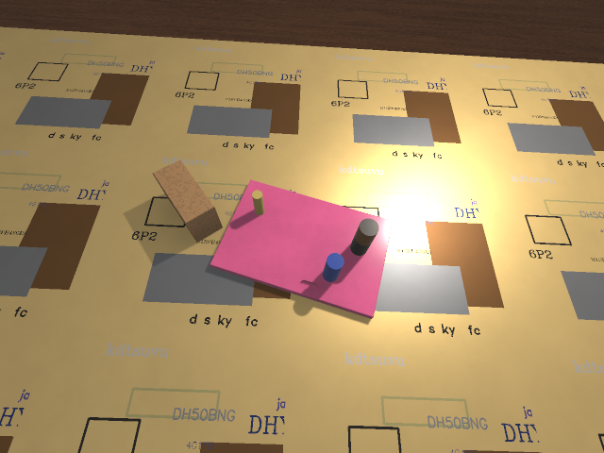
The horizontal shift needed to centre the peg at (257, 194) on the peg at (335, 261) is 10.0 centimetres.
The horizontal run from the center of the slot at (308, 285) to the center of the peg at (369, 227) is 6.5 centimetres.
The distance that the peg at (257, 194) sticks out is 3.2 centimetres.
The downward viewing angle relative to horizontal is 63 degrees.
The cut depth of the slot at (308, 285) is 0.3 centimetres.
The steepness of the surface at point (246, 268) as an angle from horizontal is 0 degrees.
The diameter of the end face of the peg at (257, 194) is 1.0 centimetres.
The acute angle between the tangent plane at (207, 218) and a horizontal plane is 90 degrees.
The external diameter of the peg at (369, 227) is 1.7 centimetres.
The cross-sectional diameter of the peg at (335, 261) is 1.5 centimetres.
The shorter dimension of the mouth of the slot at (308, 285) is 0.8 centimetres.
